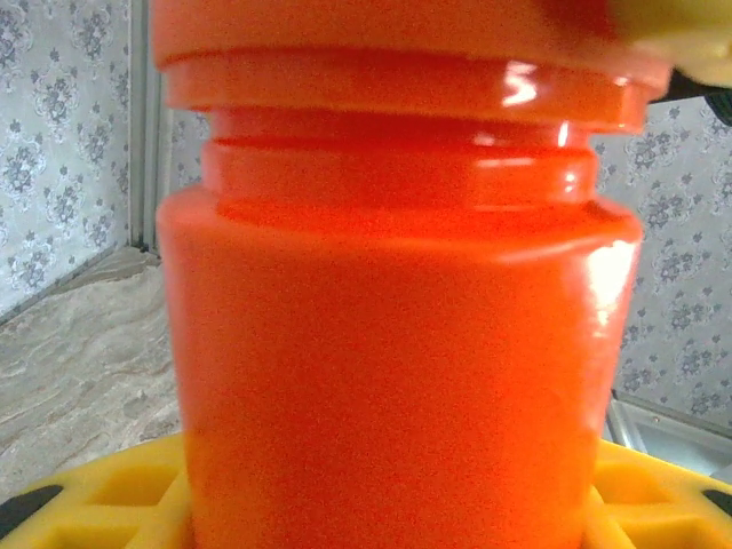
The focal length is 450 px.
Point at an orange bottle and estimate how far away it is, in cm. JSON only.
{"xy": [400, 265], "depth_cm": 4.3}
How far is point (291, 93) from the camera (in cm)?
4.4
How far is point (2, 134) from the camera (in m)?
0.44
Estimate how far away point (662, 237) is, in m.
0.60
